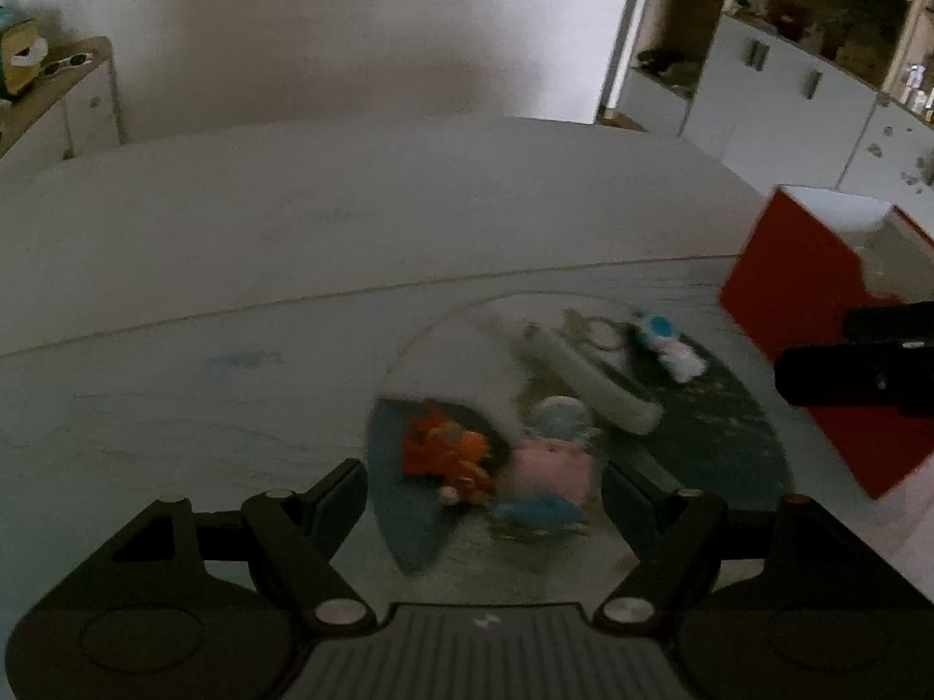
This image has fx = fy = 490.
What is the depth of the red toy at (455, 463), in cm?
22.4
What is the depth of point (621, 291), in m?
0.34
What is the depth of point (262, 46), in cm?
85.1
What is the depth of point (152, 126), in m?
0.86
